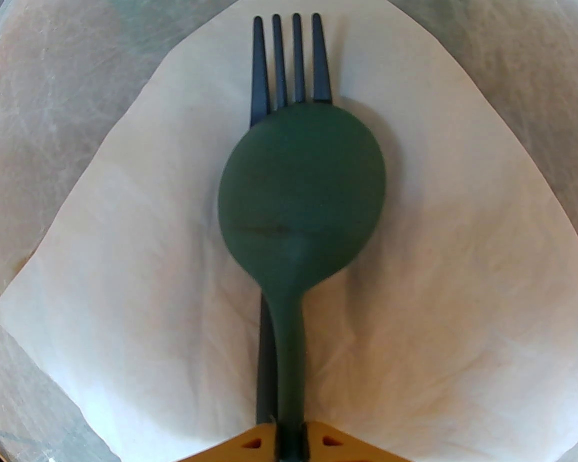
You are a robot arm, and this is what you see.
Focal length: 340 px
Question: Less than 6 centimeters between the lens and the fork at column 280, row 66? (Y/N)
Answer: N

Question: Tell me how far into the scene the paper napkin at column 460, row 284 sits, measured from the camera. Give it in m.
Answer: 0.080

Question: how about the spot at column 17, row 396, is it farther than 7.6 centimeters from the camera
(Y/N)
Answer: Y

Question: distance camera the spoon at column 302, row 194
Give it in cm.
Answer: 7.7

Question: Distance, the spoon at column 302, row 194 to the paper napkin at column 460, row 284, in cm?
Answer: 4.8

